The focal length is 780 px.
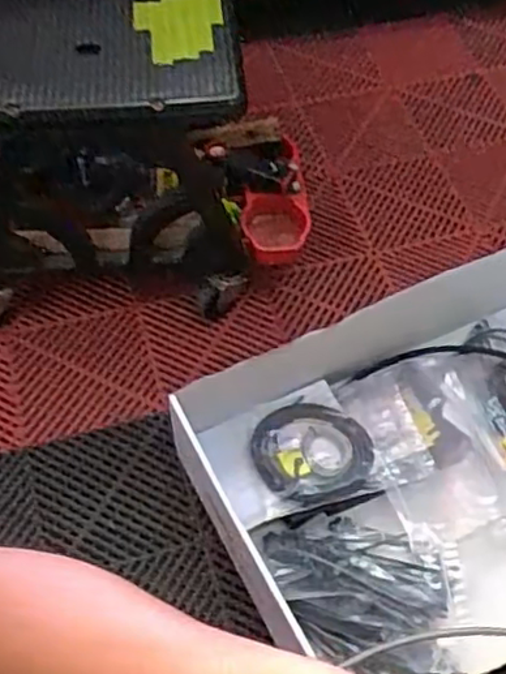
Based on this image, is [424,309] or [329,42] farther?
[329,42]

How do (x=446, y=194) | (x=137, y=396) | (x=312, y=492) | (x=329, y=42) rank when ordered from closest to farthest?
1. (x=312, y=492)
2. (x=137, y=396)
3. (x=446, y=194)
4. (x=329, y=42)

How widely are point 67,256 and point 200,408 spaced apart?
332 mm

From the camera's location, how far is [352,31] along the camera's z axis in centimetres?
161.7

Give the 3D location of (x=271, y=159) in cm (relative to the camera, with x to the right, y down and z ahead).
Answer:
(3.0, -27.8, 122.8)

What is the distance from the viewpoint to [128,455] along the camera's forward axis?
1.07 metres

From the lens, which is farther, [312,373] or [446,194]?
[446,194]

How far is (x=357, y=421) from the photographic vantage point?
41.20 inches

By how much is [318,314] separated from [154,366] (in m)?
0.27

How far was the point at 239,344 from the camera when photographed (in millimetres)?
1166

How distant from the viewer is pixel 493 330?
1149mm

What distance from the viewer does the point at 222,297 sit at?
3.785 ft

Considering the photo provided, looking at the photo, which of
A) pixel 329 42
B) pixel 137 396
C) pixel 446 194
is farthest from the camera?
pixel 329 42

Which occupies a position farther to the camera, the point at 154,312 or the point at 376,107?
the point at 376,107

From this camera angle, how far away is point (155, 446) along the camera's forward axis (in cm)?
106.6

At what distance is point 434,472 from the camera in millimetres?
1013

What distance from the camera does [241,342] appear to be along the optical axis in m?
1.17

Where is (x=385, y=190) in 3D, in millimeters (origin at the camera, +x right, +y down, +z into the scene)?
(238, -262, 1401)

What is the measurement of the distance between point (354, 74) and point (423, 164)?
0.886 ft

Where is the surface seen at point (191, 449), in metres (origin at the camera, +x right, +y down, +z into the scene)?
(-0.076, 0.138, 0.953)

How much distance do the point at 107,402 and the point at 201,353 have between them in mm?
155

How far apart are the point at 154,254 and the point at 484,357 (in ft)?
1.64

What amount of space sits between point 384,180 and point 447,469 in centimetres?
60.5
